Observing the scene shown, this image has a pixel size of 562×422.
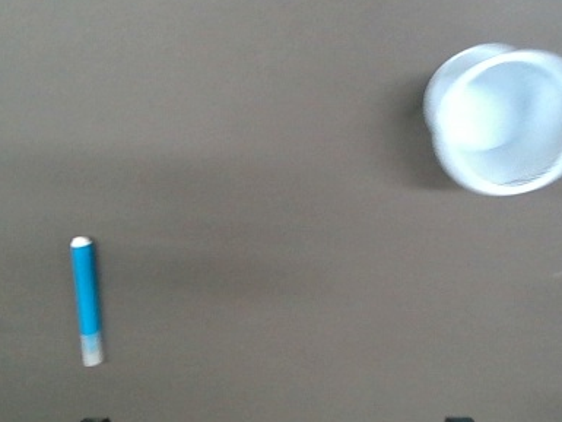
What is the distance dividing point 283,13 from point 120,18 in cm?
13.1

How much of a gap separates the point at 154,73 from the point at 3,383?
36.2 centimetres

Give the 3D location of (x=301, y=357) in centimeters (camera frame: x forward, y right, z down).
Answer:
(52.9, 1.9, 13.9)

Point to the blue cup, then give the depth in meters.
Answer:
(510, 120), 0.430 meters

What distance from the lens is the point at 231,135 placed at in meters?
0.475

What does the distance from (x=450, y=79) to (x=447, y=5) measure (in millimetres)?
60

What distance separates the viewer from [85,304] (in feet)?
1.750

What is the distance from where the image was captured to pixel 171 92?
0.471 m

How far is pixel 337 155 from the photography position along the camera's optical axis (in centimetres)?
46.8

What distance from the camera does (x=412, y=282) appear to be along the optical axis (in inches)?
19.39

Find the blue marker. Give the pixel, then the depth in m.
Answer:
(86, 301), 0.533 m

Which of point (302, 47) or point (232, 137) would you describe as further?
point (232, 137)

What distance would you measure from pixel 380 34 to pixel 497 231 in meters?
0.189

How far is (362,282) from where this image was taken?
19.63 inches

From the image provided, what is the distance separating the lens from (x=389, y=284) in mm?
496

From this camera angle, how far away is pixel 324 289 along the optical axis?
1.660ft

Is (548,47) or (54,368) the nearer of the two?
(548,47)

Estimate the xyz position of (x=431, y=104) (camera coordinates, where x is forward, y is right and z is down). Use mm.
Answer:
(437, 116, -82)

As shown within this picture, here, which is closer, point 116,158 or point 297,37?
point 297,37
